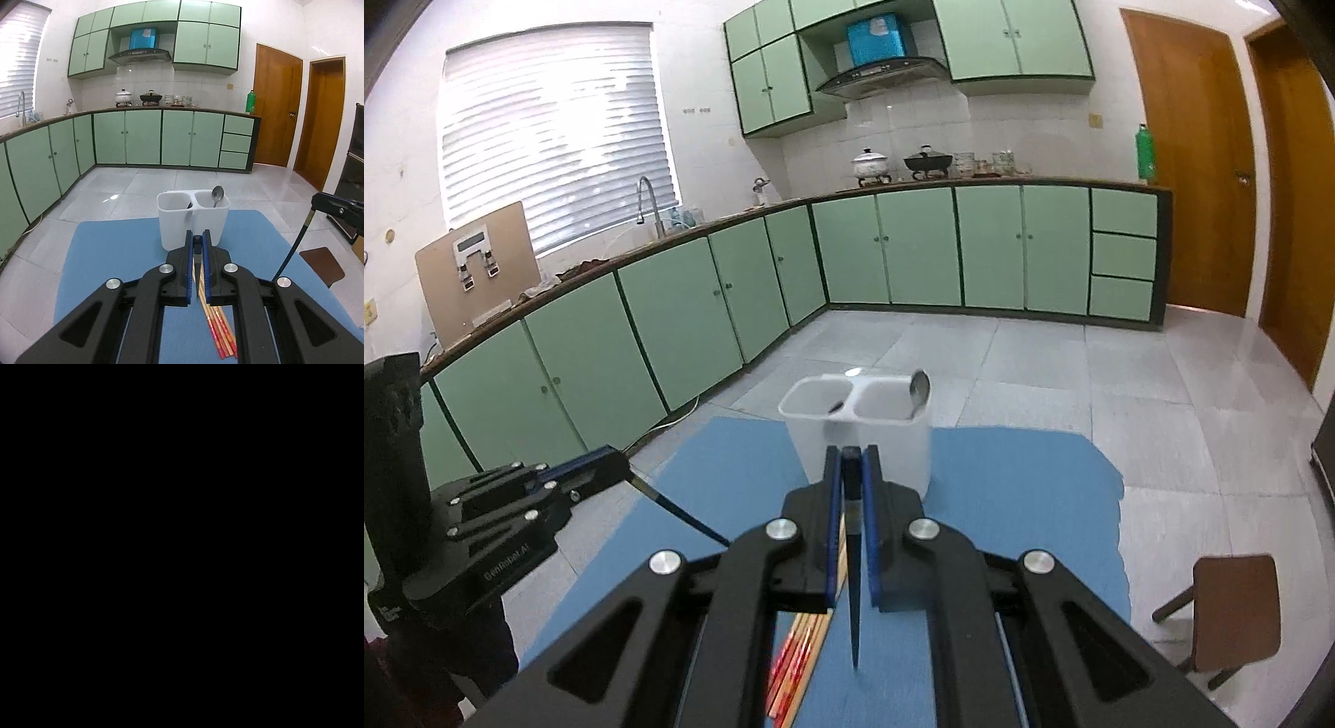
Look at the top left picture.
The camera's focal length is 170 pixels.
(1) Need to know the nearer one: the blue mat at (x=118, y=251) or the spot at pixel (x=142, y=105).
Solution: blue mat at (x=118, y=251)
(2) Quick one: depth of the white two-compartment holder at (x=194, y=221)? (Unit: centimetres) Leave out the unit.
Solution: 34.5
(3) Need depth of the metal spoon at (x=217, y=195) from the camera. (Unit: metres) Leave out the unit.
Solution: 0.385
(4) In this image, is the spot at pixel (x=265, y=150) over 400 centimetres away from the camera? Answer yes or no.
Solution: No
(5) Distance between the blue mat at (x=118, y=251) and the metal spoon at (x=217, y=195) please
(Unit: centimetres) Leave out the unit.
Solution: 26.7
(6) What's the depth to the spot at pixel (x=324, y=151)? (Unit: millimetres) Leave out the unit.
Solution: 1847
